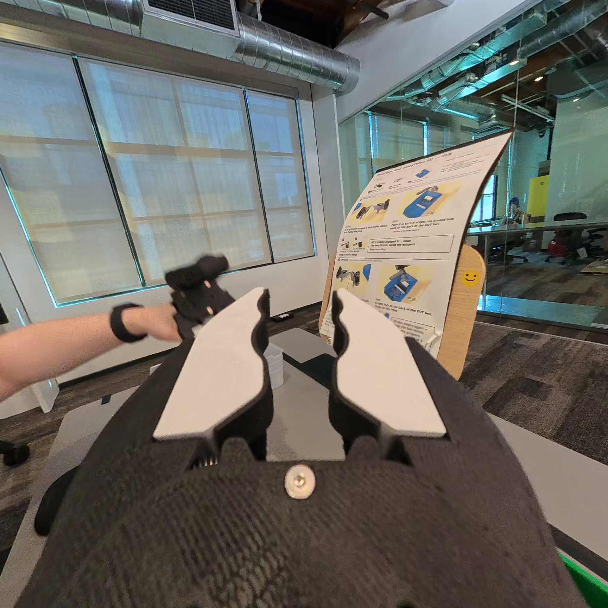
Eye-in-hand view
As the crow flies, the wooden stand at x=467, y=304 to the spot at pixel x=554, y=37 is 4.46 meters.
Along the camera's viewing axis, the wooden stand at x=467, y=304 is 0.37 meters out.
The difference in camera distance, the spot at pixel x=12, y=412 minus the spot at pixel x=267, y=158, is -1.18 meters.
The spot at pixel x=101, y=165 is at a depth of 2.36 meters.
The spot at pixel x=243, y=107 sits 2.98 meters from the camera.
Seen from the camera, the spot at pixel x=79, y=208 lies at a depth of 2.31 meters.
